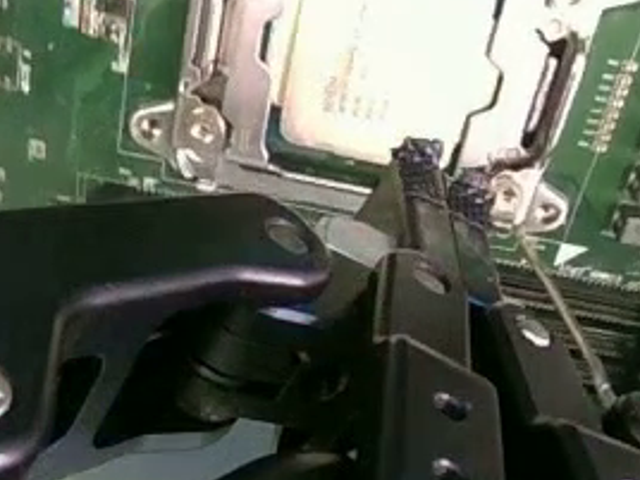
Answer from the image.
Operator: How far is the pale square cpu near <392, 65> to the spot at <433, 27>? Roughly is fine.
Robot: Just about 11 millimeters.
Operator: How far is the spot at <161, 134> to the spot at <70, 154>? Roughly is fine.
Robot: Just about 22 millimeters.
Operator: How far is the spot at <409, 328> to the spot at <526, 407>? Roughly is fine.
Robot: Just about 16 millimeters.
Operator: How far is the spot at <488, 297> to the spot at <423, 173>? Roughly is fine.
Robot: Just about 37 millimeters.
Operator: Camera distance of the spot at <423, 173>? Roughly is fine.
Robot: The spot at <423, 173> sits about 158 millimeters away.
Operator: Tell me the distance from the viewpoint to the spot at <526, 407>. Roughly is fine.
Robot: Approximately 105 millimeters.
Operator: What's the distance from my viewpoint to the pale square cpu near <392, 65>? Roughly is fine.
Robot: Looks like 199 millimeters.
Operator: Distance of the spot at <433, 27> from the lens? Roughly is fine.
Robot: That's 195 millimeters.
